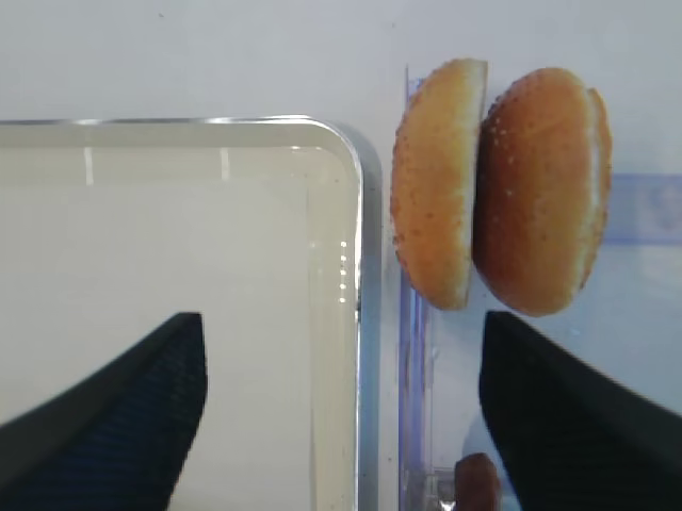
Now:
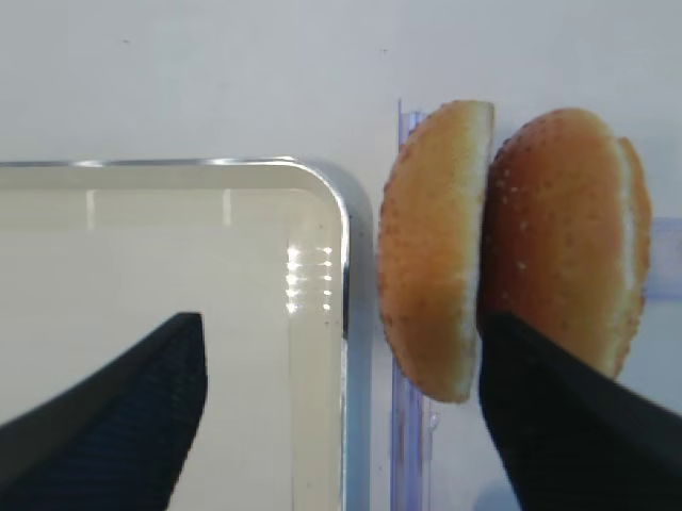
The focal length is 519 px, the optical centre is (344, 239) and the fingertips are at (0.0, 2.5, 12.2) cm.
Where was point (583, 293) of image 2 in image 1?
[558, 210]
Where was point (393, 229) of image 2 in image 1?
[405, 160]
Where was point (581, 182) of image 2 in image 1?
[556, 122]
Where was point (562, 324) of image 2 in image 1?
[540, 236]
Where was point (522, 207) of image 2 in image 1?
[510, 145]
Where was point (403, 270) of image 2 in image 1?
[413, 190]
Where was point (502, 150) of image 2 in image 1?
[494, 105]
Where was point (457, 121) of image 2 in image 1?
[457, 72]
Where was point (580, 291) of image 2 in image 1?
[555, 208]
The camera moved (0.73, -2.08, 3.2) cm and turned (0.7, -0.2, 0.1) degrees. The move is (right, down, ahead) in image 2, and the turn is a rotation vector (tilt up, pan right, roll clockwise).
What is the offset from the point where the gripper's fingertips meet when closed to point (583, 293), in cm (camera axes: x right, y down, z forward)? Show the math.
Same point in image 1: (558, 210)
Lens distortion: small
Without the rotation = (558, 210) rotated by (-0.7, 0.2, -0.1) degrees = (560, 216)
Shift in y = 216 - 293 = -77 px
Pixels from centre = 216 - 239 = -23 px
Depth = (focal length * move down - pixels from centre * move ahead) / shift = (519 * (-2.08) - (-23) * 3.2) / (-77) = (-1079.52 - (-73.6)) / (-77) = -1005.92 / (-77) = 13.1 cm
Right of the camera = (x - centre x) * depth / focal length = (583 - 344) * 13.1 / 519 = 6.0 cm
Down from the camera = (y - centre y) * depth / focal length = (293 - 239) * 13.1 / 519 = 1.4 cm
Offset = (right, down, depth) - fingertips = (6.0, 1.4, 13.1) - (0.0, 2.5, 12.2) = (6.0, -1.1, 0.9) cm
Between the fingers? no
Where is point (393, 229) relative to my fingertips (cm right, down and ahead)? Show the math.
Same point in image 1: (405, 160)
Lens distortion: small
Without the rotation = (405, 160) rotated by (-0.7, 0.2, -0.1) degrees = (407, 166)
Shift in y = 166 - 229 = -63 px
Pixels from centre = 166 - 239 = -73 px
Depth = (focal length * move down - pixels from centre * move ahead) / shift = (519 * (-2.08) - (-73) * 3.2) / (-63) = (-1079.52 - (-233.6)) / (-63) = -845.92 / (-63) = 13.4 cm
Right of the camera = (x - centre x) * depth / focal length = (393 - 344) * 13.4 / 519 = 1.3 cm
Down from the camera = (y - centre y) * depth / focal length = (229 - 239) * 13.4 / 519 = -0.3 cm
Offset = (right, down, depth) - fingertips = (1.3, -0.3, 13.4) - (0.0, 2.5, 12.2) = (1.3, -2.8, 1.2) cm
Between the fingers? no
